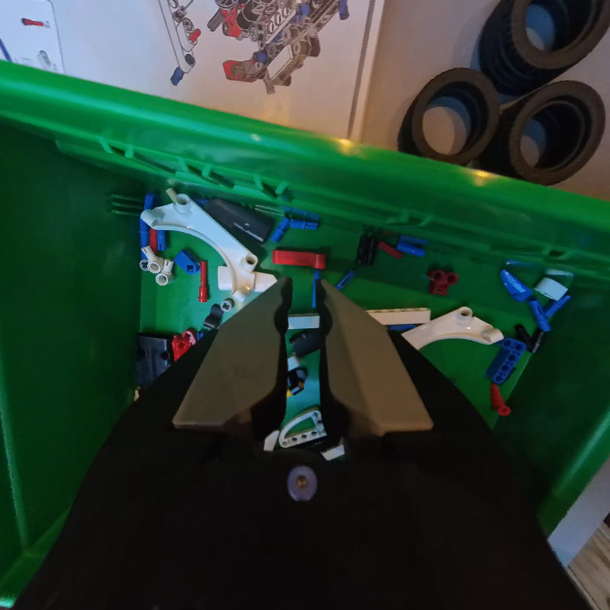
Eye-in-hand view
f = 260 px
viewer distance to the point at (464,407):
7 cm
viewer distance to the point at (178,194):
14 cm
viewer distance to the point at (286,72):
12 cm
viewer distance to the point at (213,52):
12 cm
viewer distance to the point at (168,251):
16 cm
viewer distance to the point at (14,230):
9 cm
